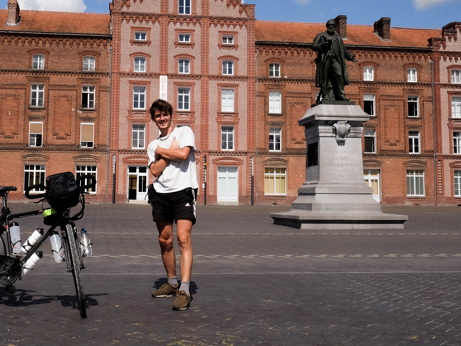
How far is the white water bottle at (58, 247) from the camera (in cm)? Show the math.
Endpoints: (53, 231), (61, 262)
Real span ≈ 30.1 cm
Apparent span = √((61 − 53)² + (262 − 231)²) = 32 px
Focal length ≈ 570 px
Depth = focal length × real span ÷ apparent span = 570 × 30.1 ÷ 32 = 536.2 cm
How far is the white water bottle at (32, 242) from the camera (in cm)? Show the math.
Endpoints: (42, 228), (22, 252)
Real span ≈ 30.8 cm
Apparent span = √((42 − 22)² + (252 − 228)²) = 31 px
Depth = focal length × real span ÷ apparent span = 570 × 30.8 ÷ 31 = 566.3 cm
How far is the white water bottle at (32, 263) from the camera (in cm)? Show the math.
Endpoints: (41, 251), (21, 275)
Real span ≈ 30.5 cm
Apparent span = √((41 − 21)² + (275 − 251)²) = 31 px
Depth = focal length × real span ÷ apparent span = 570 × 30.5 ÷ 31 = 560.8 cm
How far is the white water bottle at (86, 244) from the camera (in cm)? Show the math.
Endpoints: (83, 228), (88, 257)
Real span ≈ 28.1 cm
Apparent span = √((88 − 83)² + (257 − 228)²) = 29 px
Depth = focal length × real span ÷ apparent span = 570 × 28.1 ÷ 29 = 552.3 cm
